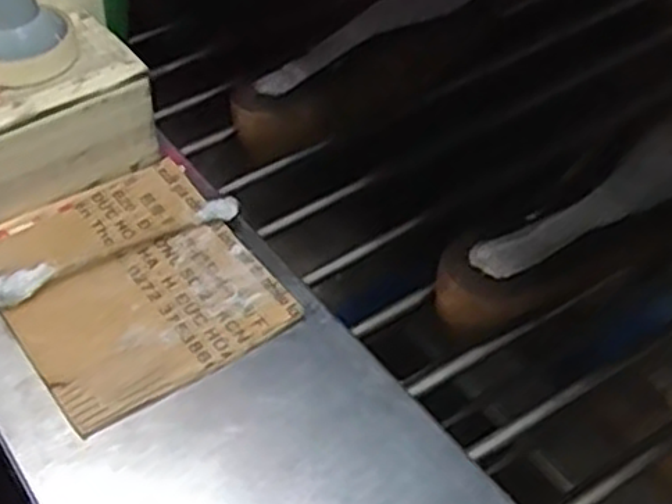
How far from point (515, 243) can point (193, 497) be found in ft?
0.993

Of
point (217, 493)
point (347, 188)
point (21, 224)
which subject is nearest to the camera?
point (217, 493)

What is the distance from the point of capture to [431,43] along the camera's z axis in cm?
89.1

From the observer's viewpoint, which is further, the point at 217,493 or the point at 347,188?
the point at 347,188

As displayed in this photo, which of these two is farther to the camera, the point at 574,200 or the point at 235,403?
the point at 574,200

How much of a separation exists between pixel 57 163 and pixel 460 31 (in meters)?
0.447

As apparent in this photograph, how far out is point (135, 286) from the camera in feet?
2.097

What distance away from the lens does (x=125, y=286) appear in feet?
2.091

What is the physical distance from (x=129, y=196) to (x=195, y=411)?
0.209m

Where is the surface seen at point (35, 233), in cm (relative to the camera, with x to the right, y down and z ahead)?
(-23.2, -1.4, 67.6)

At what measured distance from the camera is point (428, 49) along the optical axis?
88.7 centimetres

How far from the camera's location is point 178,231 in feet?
2.214

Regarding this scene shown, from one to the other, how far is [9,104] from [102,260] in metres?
0.137

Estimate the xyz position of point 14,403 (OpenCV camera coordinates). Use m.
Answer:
(-0.211, 0.099, 0.573)

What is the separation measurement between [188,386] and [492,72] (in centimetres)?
48.2

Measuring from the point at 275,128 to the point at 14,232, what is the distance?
0.251m

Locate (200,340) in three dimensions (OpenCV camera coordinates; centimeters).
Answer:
(-9.3, 6.1, 61.0)

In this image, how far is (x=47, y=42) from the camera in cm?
67.7

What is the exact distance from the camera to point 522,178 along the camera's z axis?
85.4 centimetres

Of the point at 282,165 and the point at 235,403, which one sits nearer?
the point at 235,403

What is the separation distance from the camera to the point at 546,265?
67.2cm

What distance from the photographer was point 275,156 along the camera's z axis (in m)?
0.816

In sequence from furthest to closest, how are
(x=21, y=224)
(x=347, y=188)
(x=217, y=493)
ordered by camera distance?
(x=347, y=188)
(x=21, y=224)
(x=217, y=493)
